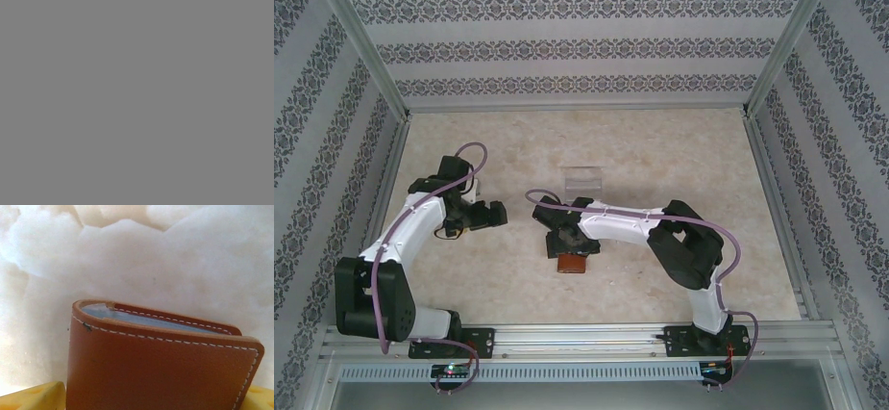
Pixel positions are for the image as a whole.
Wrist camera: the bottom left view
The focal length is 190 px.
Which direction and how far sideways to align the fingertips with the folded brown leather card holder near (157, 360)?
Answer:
Right by 0.004 m
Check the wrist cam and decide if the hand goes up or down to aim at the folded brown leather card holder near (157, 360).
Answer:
Up
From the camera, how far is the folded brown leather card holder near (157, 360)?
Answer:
Around 0.062 m
